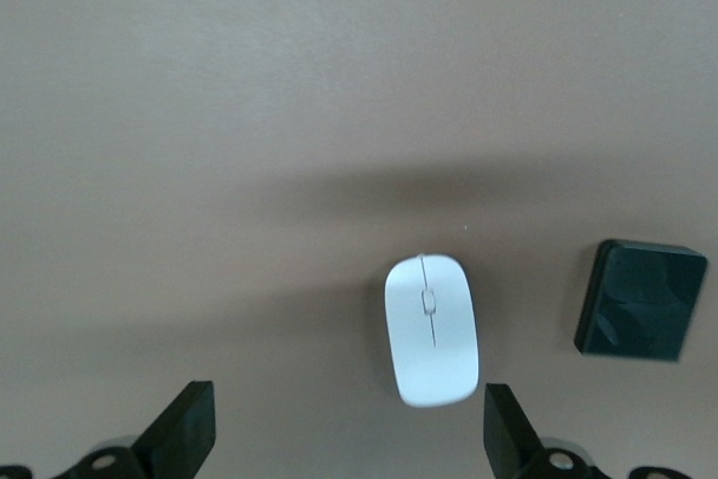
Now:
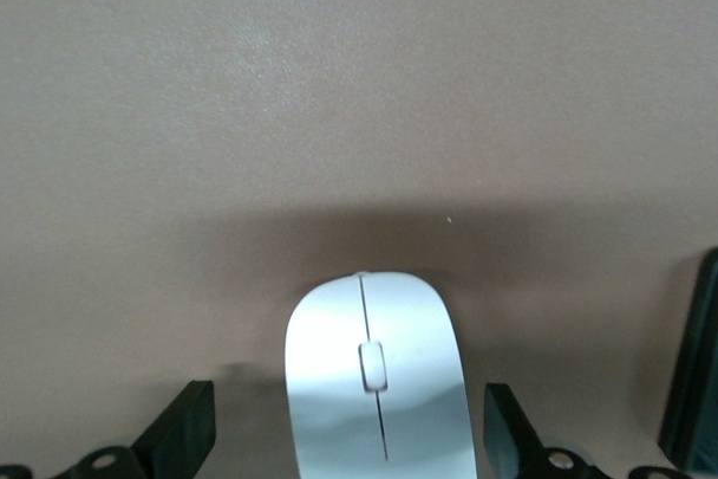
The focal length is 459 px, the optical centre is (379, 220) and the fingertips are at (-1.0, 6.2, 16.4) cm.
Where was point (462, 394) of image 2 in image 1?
[471, 316]
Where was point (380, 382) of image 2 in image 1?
[432, 308]
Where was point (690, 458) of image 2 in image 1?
[586, 342]
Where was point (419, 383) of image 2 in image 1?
[449, 307]
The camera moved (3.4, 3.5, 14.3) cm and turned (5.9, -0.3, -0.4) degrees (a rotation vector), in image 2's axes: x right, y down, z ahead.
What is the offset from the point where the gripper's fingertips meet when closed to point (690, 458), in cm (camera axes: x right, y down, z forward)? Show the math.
Match in image 1: (586, 342)
Lens distortion: small
Without the rotation = (586, 342) rotated by (-5.9, 0.3, 0.4) degrees = (595, 396)
Disparity in x = 595 − 690 = -95 px
Pixels from centre = 595 − 379 = 216 px
Depth = (focal length × move right − pixels from centre × move ahead) ÷ disparity = (459 × 3.4 − 216 × 14.3) ÷ (-95) = (1560.6 − 3088.8) ÷ (-95) = -1528.2 ÷ (-95) = 16.1 cm
Right of the camera = (x − centre x) × depth ÷ focal length = (690 − 379) × 16.1 ÷ 459 = 10.9 cm
Down from the camera = (y − centre y) × depth ÷ focal length = (458 − 220) × 16.1 ÷ 459 = 8.3 cm
Offset = (right, down, depth) − fingertips = (10.9, 8.3, 16.1) − (-1.0, 6.2, 16.4) = (11.9, 2.1, -0.3) cm
Would the fingertips close on that exact spot? no
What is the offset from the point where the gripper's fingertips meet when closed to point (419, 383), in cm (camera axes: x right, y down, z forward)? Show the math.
Match in image 1: (449, 307)
Lens distortion: small
Without the rotation = (449, 307) rotated by (-5.9, 0.3, 0.4) degrees = (452, 358)
Disparity in x = 452 − 419 = 33 px
Pixels from centre = 452 − 379 = 73 px
Depth = (focal length × move right − pixels from centre × move ahead) ÷ disparity = (459 × 3.4 − 73 × 14.3) ÷ 33 = (1560.6 − 1043.9) ÷ 33 = 516.7 ÷ 33 = 15.7 cm
Right of the camera = (x − centre x) × depth ÷ focal length = (419 − 379) × 15.7 ÷ 459 = 1.4 cm
Down from the camera = (y − centre y) × depth ÷ focal length = (383 − 220) × 15.7 ÷ 459 = 5.6 cm
Offset = (right, down, depth) − fingertips = (1.4, 5.6, 15.7) − (-1.0, 6.2, 16.4) = (2.4, -0.6, -0.7) cm
Would the fingertips close on that exact spot? maybe
